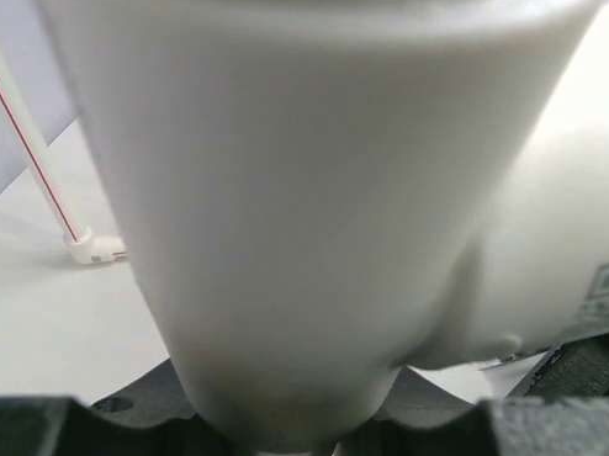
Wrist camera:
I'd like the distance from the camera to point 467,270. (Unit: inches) It's 2.3 inches away.
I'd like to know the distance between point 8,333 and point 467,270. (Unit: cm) They're about 59.0 centimetres apart.
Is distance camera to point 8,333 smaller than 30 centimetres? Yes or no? no
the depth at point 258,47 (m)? Point 258,47 sits about 0.039 metres away.
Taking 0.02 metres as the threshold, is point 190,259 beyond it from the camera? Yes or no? yes
